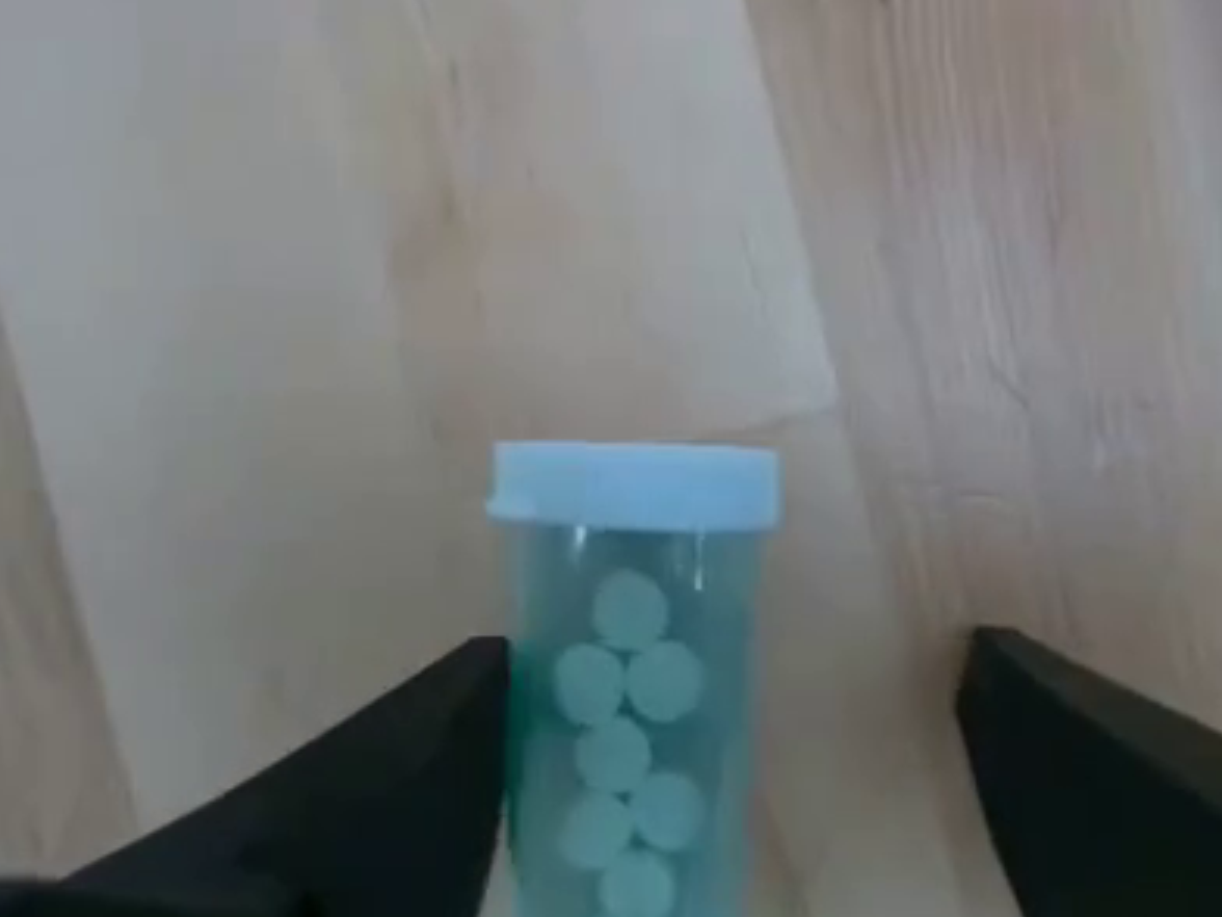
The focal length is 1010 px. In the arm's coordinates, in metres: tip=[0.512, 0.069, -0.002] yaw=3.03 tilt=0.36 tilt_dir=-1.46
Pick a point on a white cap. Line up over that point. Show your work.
White cap: at (653, 488)
Going straight down, the gripper lands at: (747, 677)
Offset right in the image ≈ -0.009 m
Offset up in the image ≈ 0.020 m
Image right, in the arm's axes = (cos(yaw), sin(yaw)) = (cos(3.03), sin(3.03)) = (-0.994, 0.111)
Image up, in the arm's axes = (-sin(yaw), cos(yaw)) = (-0.111, -0.994)
Move = offset right × image right + offset up × image up = -0.009 × (-0.994, 0.111) + 0.020 × (-0.111, -0.994) = (0.007, -0.021) m
Target = tip + move = (0.512, 0.069) + (0.007, -0.021) = (0.519, 0.048) m
Distance to move = √(0.007² + (-0.021)²) = 0.022 m
Already lined up (within 0.02 m)? 0.022 ≥ 0.02, so no
